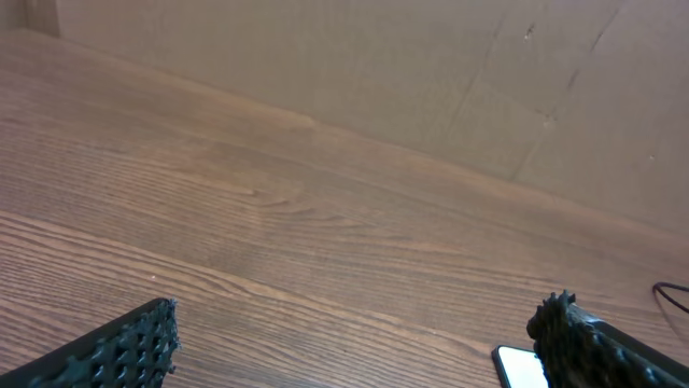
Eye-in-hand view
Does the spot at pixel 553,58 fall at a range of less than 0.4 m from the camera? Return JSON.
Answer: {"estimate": false}
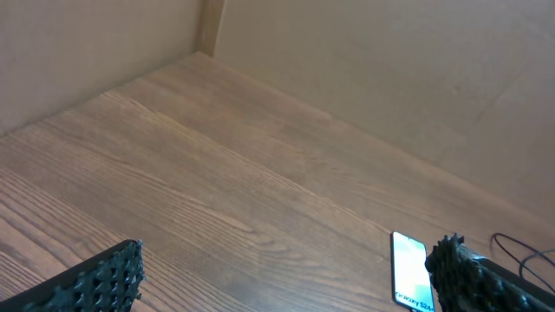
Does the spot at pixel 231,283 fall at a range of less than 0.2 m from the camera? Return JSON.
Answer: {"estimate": false}
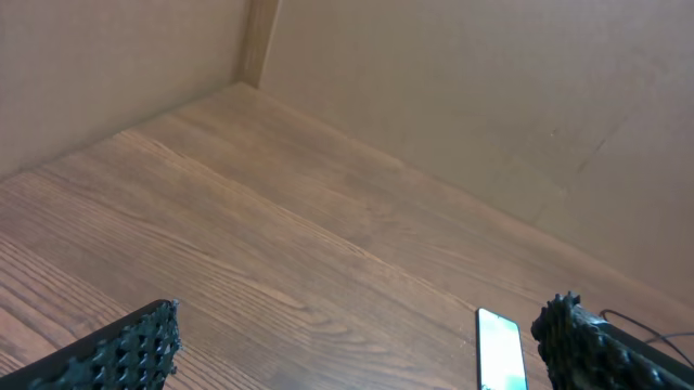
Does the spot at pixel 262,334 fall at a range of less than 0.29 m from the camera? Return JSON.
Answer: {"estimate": false}
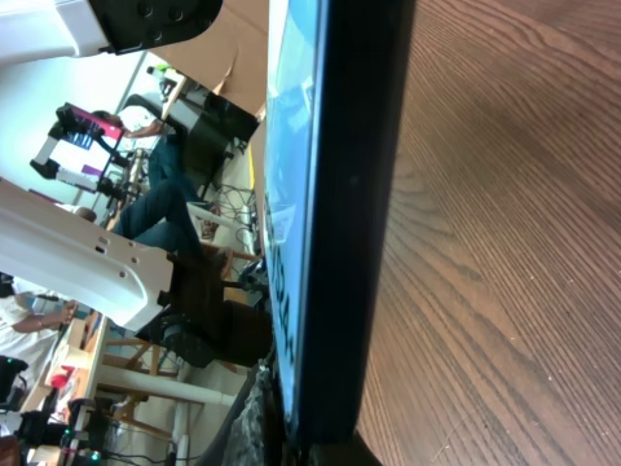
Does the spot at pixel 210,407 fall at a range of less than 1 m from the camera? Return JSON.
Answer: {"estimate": false}
